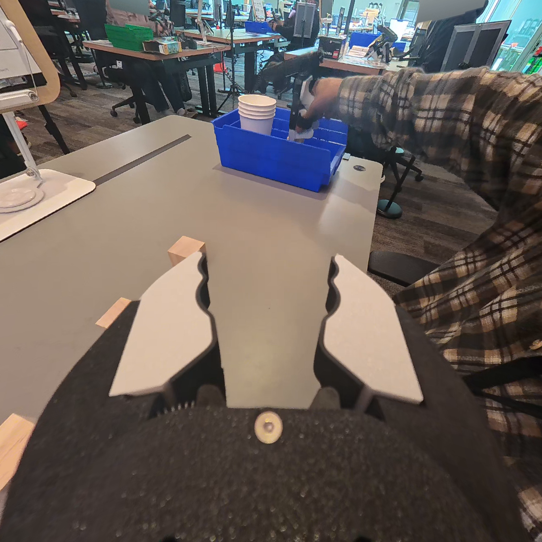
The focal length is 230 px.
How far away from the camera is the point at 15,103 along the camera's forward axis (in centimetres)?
35.2

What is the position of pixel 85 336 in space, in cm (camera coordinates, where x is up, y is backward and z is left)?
(-8.0, -27.5, 22.4)

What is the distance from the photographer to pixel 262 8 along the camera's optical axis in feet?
11.263

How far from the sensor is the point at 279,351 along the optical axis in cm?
28.3

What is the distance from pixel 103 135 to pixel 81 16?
104.9 centimetres

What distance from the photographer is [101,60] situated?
7.971ft

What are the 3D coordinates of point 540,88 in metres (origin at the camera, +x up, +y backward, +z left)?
(0.234, -0.291, -0.345)

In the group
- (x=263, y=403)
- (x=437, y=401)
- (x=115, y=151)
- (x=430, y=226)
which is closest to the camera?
(x=437, y=401)

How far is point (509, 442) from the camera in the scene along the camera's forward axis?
0.200 meters

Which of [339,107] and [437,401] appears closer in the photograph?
[437,401]

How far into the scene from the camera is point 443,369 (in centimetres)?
6.6

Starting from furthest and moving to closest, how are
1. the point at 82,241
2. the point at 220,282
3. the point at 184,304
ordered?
the point at 82,241 → the point at 220,282 → the point at 184,304

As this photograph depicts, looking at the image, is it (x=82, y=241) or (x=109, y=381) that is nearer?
(x=109, y=381)

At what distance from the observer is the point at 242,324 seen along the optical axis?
0.304 m

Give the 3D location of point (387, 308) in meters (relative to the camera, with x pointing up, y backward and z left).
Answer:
(-0.014, -0.087, -0.045)

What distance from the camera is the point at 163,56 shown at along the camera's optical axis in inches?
71.89

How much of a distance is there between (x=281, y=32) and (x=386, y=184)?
10.038 feet

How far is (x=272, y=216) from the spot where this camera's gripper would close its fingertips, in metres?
0.340

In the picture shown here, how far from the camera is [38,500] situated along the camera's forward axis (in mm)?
42

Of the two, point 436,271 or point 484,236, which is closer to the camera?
point 484,236

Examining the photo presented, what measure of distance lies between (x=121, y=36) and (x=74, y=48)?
154.27 inches

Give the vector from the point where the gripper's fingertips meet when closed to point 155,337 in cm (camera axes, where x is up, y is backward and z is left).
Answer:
(-3.1, 7.0, 3.6)

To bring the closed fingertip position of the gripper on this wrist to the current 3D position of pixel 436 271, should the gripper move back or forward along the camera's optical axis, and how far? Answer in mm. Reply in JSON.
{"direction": "forward", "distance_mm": 251}

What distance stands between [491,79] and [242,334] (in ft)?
1.633

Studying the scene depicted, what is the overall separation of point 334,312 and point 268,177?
0.542 meters

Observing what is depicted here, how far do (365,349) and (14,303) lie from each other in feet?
1.407

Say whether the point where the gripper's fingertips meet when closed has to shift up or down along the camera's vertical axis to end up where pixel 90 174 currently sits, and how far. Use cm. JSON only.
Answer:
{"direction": "up", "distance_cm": 20.9}
